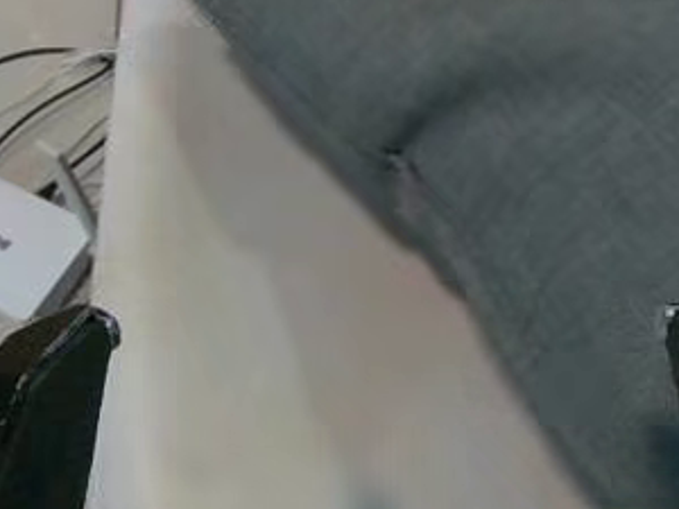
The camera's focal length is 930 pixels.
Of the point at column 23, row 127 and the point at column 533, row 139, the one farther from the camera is the point at column 23, row 127.
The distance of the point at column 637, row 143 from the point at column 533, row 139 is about 2.1 cm.
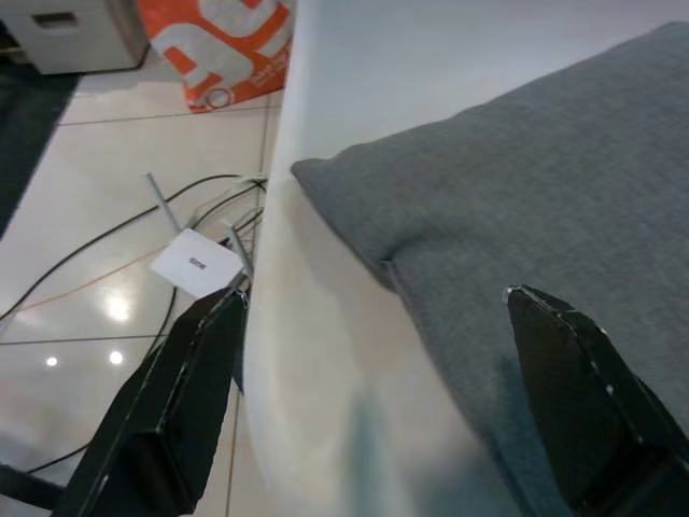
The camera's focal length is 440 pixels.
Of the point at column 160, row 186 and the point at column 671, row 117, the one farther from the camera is the point at column 160, row 186.
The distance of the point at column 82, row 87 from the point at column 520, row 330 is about 127.4 cm.
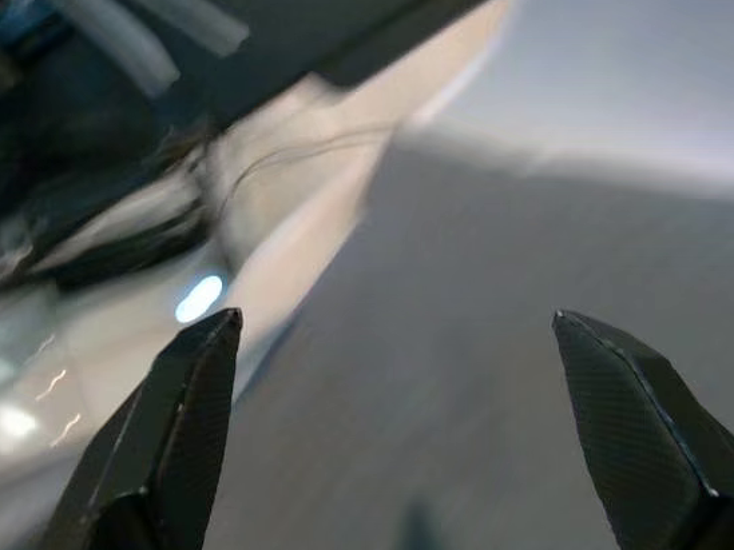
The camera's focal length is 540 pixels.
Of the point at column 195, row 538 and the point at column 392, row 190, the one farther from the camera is the point at column 392, row 190.
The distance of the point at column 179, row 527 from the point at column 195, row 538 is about 0.7 cm.
